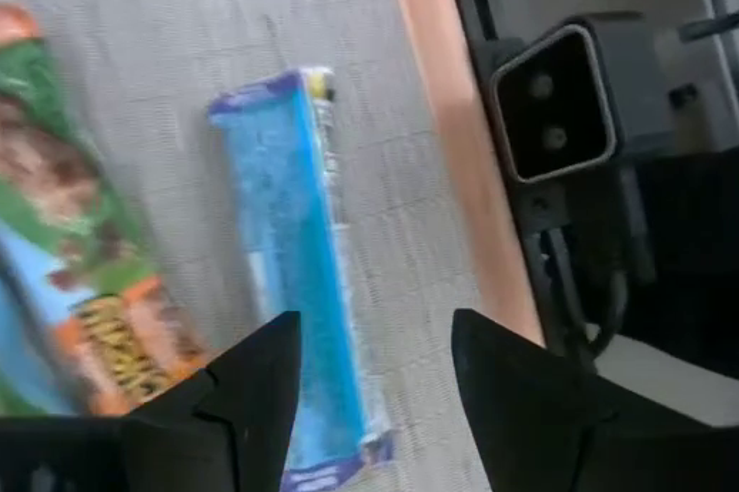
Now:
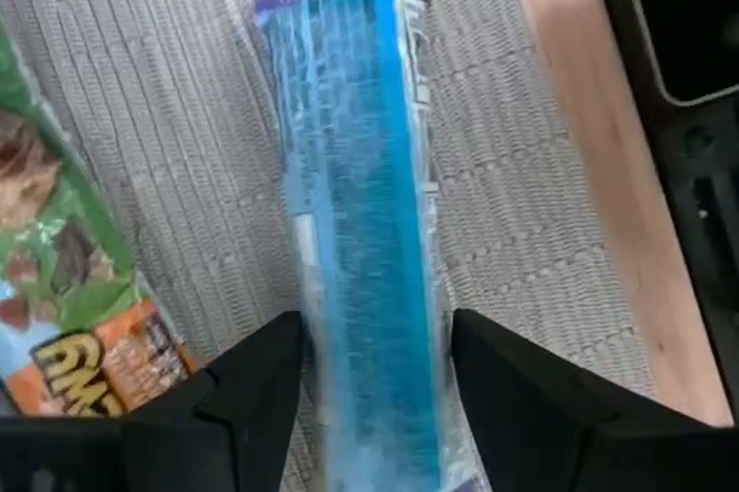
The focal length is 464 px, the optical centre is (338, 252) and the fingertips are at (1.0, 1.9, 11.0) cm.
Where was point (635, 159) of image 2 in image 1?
[500, 214]
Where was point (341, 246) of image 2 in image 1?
[281, 271]
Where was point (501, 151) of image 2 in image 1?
[399, 202]
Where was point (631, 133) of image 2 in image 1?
[497, 196]
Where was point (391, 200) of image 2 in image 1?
[313, 241]
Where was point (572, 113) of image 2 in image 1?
[456, 179]
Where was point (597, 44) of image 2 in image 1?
[477, 133]
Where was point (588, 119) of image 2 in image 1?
[467, 184]
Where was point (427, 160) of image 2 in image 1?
[339, 209]
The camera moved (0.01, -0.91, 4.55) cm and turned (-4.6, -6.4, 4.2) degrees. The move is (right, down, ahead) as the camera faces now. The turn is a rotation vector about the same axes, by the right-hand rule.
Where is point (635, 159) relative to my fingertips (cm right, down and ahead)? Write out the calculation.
Match in image 1: (500, 214)
Lens distortion: small
Corrected for the turn = (500, 214) rotated by (4.6, 6.4, -4.2) degrees = (558, 159)
Disparity in x = 558 - 635 = -77 px
Pixels from centre = 558 - 338 = 220 px
Depth = (focal length * move right - pixels from centre * move ahead) / disparity = (464 * 0.01 - 220 * 4.55) / (-77) = (4.64 - 1001) / (-77) = -996.36 / (-77) = 12.9 cm
Right of the camera = (x - centre x) * depth / focal length = (635 - 338) * 12.9 / 464 = 8.3 cm
Down from the camera = (y - centre y) * depth / focal length = (159 - 252) * 12.9 / 464 = -2.6 cm
From the fingertips = (right, down, depth) - fingertips = (8.3, -2.6, 12.9) - (1.0, 1.9, 11.0) = (7.3, -4.5, 1.9) cm
Between the fingers? no
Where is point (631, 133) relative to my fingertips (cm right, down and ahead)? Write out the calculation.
Match in image 1: (497, 196)
Lens distortion: small
Corrected for the turn = (497, 196) rotated by (4.6, 6.4, -4.2) degrees = (554, 140)
Disparity in x = 554 - 631 = -77 px
Pixels from centre = 554 - 338 = 216 px
Depth = (focal length * move right - pixels from centre * move ahead) / disparity = (464 * 0.01 - 216 * 4.55) / (-77) = (4.64 - 982.8) / (-77) = -978.16 / (-77) = 12.7 cm
Right of the camera = (x - centre x) * depth / focal length = (631 - 338) * 12.7 / 464 = 8.0 cm
Down from the camera = (y - centre y) * depth / focal length = (133 - 252) * 12.7 / 464 = -3.3 cm
From the fingertips = (right, down, depth) - fingertips = (8.0, -3.3, 12.7) - (1.0, 1.9, 11.0) = (7.0, -5.2, 1.7) cm
Between the fingers? no
